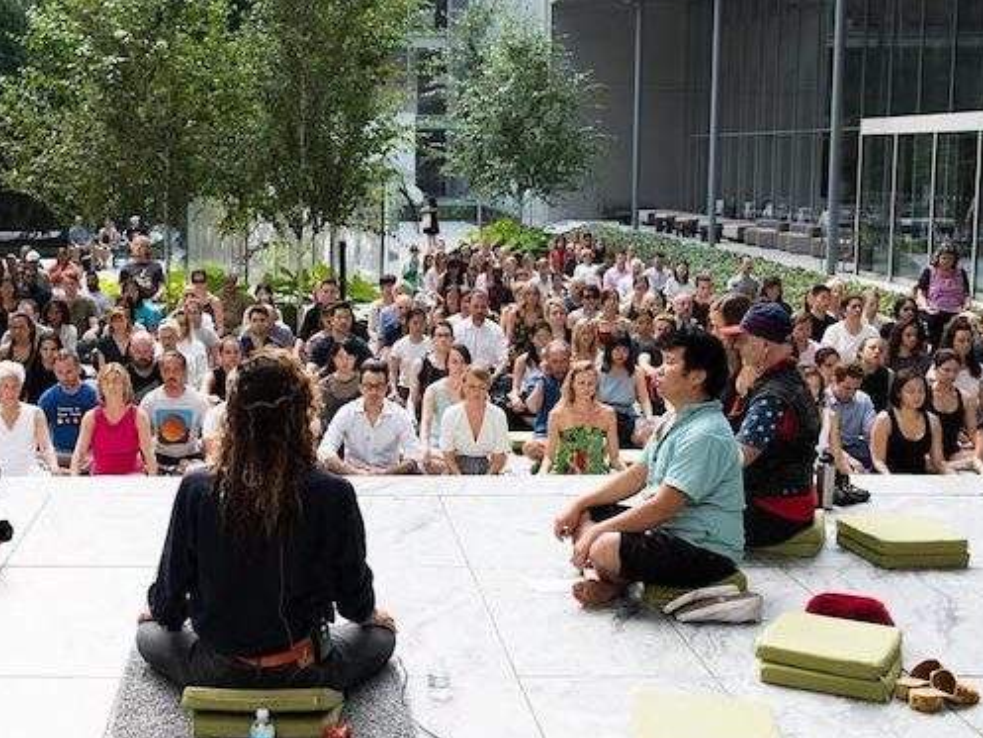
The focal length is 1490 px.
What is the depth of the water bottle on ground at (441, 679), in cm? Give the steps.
Opposite edges: (437, 661), (443, 703)
Actual size ≈ 18.3 cm
Apparent size = √((443 - 437)² + (703 - 661)²) = 42 px
Distance from the camera = focal length × actual size / apparent size = 1490 × 18.3 / 42 = 649.2 cm
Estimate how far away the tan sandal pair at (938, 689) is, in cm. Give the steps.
Opposite edges: (896, 693), (979, 693)
Actual size ≈ 34.9 cm
Apparent size = 979 - 896 = 83 px
Distance from the camera = focal length × actual size / apparent size = 1490 × 34.9 / 83 = 626.5 cm
